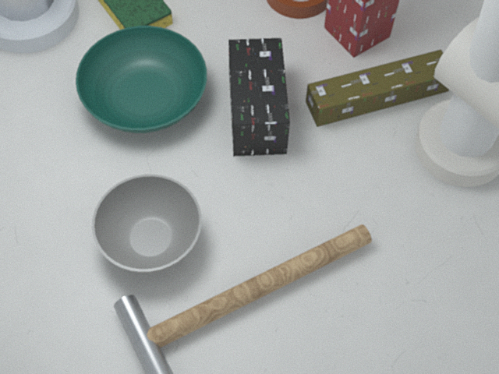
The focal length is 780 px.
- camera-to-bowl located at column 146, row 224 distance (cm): 93.9
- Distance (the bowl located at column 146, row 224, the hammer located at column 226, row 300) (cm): 14.6
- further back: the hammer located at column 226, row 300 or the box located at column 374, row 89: box
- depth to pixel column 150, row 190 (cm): 93.7
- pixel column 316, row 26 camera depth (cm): 110.2
